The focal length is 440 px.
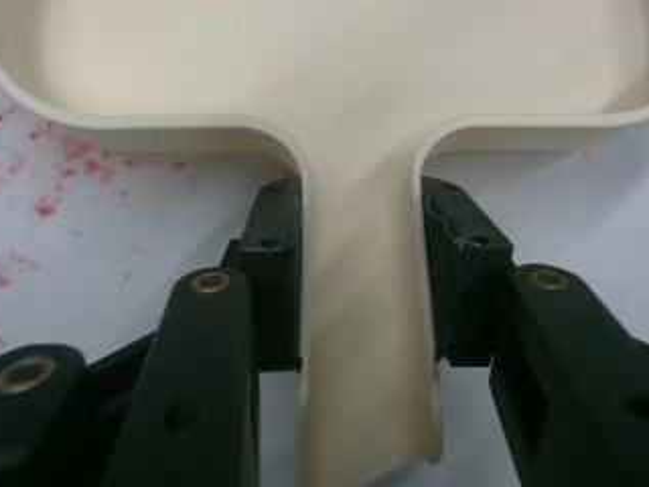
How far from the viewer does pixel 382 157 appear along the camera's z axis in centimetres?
10.9

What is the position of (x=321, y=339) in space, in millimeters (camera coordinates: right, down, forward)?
(-1, 21, 97)

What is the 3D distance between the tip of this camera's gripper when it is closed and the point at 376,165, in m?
0.016

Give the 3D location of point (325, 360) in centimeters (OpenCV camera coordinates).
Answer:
(0.0, 2.5, 9.6)

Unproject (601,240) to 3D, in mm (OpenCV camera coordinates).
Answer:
(75, -1, 116)

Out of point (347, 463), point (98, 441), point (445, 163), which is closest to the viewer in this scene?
point (98, 441)

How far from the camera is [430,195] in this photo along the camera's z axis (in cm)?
9.2

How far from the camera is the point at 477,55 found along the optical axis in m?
0.115

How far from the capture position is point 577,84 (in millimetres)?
114

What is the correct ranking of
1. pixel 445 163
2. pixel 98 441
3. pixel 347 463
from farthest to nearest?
pixel 445 163 → pixel 347 463 → pixel 98 441

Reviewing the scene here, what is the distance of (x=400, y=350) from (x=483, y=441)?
0.037 m

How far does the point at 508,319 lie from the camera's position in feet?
0.235

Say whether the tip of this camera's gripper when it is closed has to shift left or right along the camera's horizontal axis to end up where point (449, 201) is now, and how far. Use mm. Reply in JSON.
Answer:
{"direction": "right", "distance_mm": 18}

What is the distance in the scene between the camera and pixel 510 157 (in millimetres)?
118

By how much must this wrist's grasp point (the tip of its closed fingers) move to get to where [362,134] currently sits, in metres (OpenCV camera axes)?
(0.002, -0.023, 0.002)

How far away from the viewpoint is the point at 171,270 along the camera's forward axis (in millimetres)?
117

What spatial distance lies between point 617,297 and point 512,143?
5.2 centimetres

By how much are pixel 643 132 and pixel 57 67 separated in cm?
15.8

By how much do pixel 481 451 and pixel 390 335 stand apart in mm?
42

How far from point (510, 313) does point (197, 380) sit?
4.9cm

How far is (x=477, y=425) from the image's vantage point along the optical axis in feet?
0.358

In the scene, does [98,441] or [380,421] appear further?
[380,421]

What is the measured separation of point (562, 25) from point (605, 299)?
7.4 cm

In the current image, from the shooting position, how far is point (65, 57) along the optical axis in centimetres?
11.5

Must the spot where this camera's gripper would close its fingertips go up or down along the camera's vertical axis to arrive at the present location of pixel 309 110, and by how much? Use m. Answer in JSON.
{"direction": "up", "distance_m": 0.029}

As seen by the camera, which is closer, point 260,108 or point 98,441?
point 98,441

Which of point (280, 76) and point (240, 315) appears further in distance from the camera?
point (280, 76)
